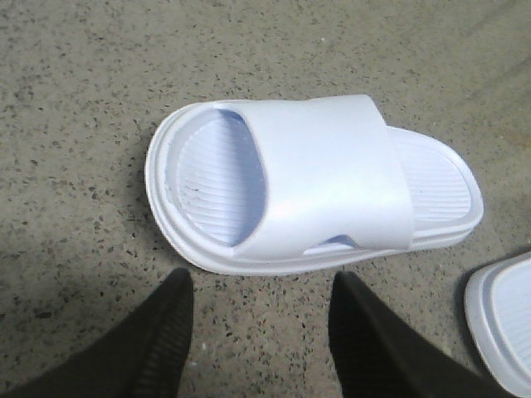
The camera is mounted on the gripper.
How far does the TCP still need to travel forward to reach the level of the slipper @ column 264, row 186? (in millimetres) Tell me briefly.
Around 80 millimetres to go.
